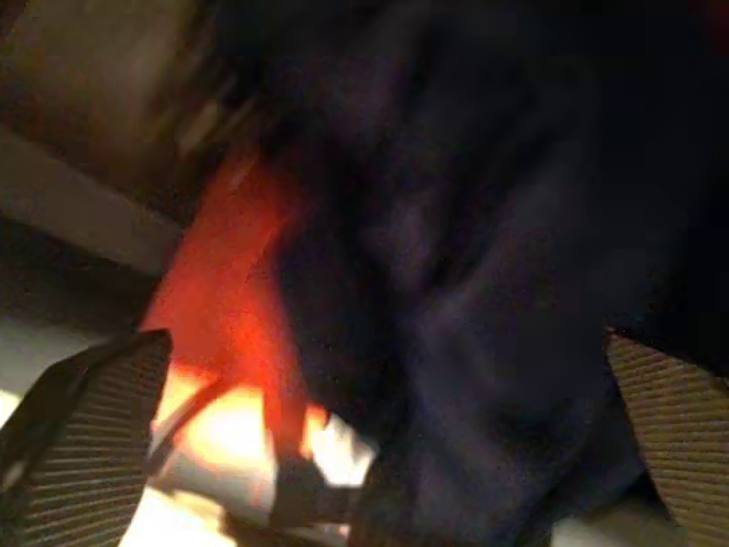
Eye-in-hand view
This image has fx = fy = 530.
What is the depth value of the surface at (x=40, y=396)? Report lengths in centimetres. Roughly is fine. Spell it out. Seven centimetres
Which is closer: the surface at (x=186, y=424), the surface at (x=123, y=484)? The surface at (x=123, y=484)
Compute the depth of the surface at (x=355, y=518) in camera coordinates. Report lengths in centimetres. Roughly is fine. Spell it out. Nineteen centimetres
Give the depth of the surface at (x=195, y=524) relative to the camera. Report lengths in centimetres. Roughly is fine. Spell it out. Eighteen centimetres
